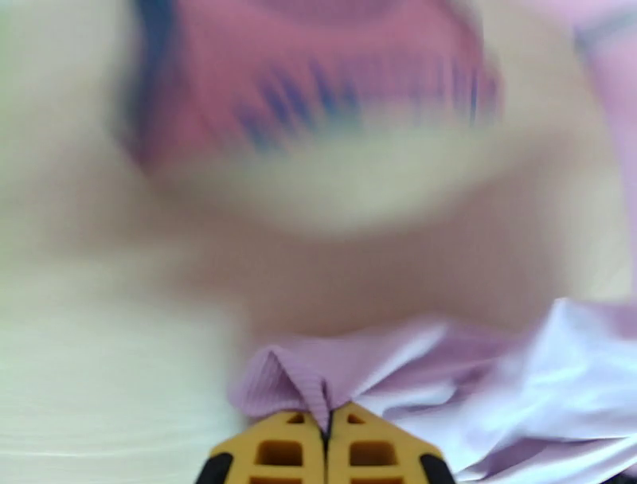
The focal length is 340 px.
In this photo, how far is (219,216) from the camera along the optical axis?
0.622 ft

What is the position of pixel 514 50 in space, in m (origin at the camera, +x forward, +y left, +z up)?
(0.294, -0.234, 0.241)

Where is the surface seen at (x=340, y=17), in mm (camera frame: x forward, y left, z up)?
(205, -13, 175)

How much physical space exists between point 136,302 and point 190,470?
12.0cm

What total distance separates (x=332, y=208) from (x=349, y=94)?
0.270 ft

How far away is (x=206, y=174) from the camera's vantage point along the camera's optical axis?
0.188 m

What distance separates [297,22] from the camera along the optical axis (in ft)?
0.635

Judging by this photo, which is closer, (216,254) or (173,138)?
(173,138)

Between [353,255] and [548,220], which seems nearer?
[353,255]

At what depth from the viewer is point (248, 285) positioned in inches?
7.59

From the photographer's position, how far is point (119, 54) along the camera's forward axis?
16.8cm

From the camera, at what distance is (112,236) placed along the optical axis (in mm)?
168

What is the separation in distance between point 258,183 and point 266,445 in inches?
6.19

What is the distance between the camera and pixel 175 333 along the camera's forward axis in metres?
0.178

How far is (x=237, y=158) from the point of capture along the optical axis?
7.64 inches

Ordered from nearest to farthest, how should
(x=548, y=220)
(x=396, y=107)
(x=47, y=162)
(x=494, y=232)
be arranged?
(x=47, y=162), (x=396, y=107), (x=494, y=232), (x=548, y=220)

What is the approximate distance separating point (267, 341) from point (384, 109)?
0.179 metres

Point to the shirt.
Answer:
(446,373)
